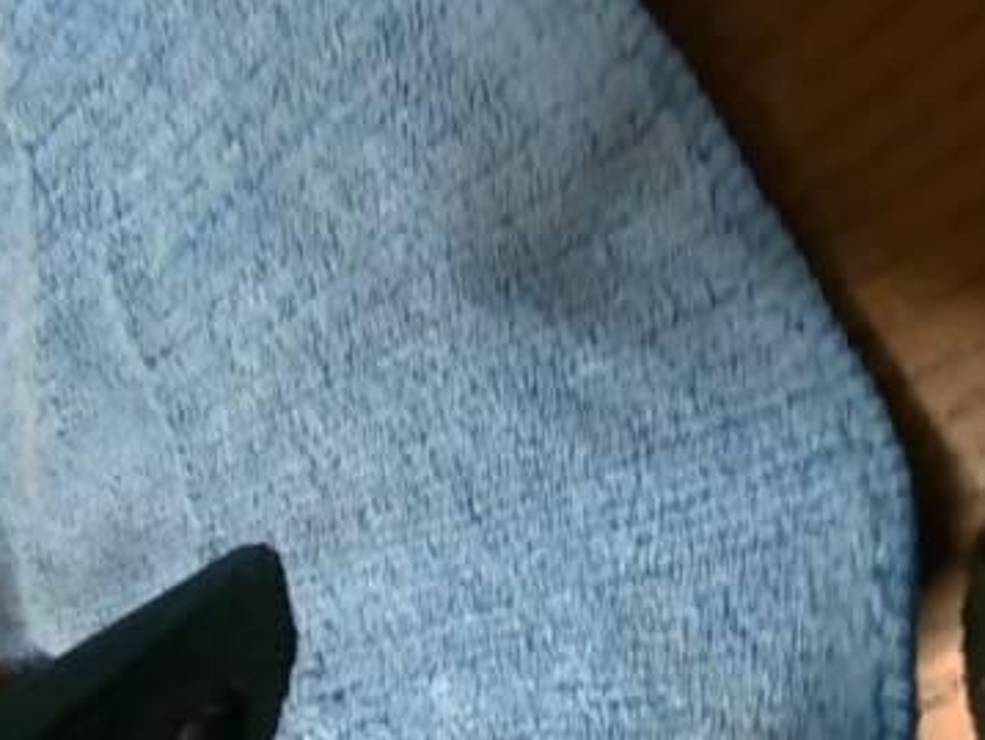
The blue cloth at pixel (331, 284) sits 7.3 centimeters from the gripper's fingertips.
